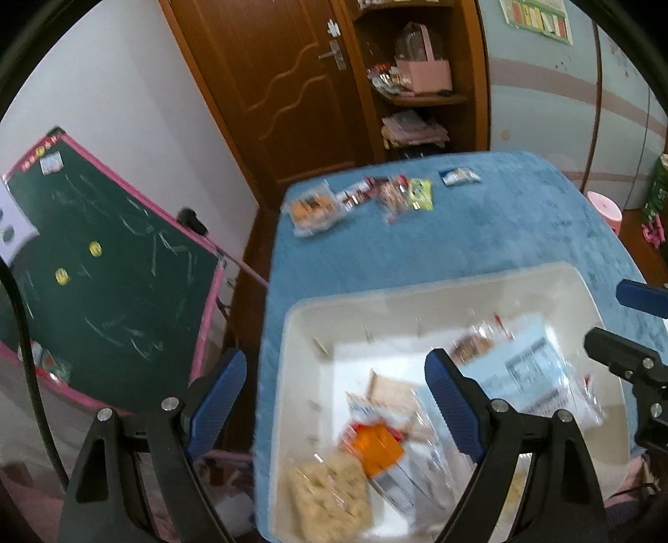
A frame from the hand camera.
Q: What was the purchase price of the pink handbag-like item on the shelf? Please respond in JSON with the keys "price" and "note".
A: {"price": null, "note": "The price cannot be determined from the photo."}
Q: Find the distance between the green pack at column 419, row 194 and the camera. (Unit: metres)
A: 0.421 metres.
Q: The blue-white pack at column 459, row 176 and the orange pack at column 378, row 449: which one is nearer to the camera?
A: The orange pack.
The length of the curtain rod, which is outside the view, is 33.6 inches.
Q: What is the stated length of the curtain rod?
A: The stated length of the curtain rod is 33.6 inches.
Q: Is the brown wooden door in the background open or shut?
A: It appears shut.
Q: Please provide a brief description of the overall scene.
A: The photo shows an indoor room in which a blue-covered table holds a large white bin containing packaged items, with several more small packets lying on the table behind it. A green chalkboard with a pink frame stands to the left, and a brown wooden door and a set of shelves are visible in the background. Dark gripper parts with blue pads extend into the foreground.
